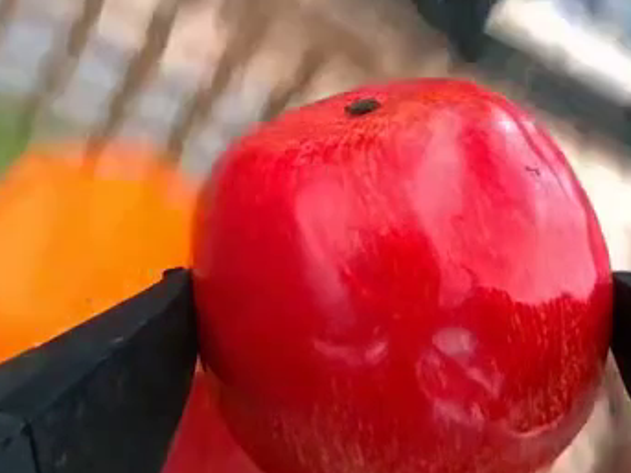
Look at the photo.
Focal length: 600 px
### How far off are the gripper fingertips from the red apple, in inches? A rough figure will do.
It's 1 inch.

